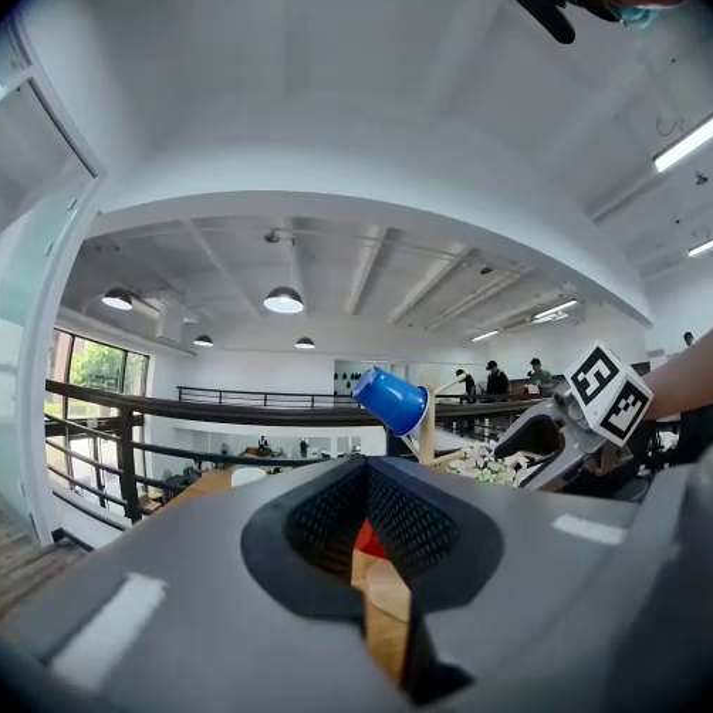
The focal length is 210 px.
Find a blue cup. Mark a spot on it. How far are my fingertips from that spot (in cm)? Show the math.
Where the fingertips would meet: pixel (377, 451), depth ≈ 11.0 cm
Blue cup: pixel (396, 402), depth ≈ 24.0 cm
Forward = object depth - fingertip depth = 24.0 - 11.0 = 13.0 cm
Right of the fingertips ≈ 3.1 cm
Down from the fingertips ≈ 0.3 cm
Total distance = sqrt(forward^2 + right^2 + down^2) = sqrt(13.0^2 + 3.1^2 + 0.3^2) = 13.4 cm
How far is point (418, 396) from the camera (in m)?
0.248
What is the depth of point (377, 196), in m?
1.091
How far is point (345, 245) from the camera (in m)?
3.640
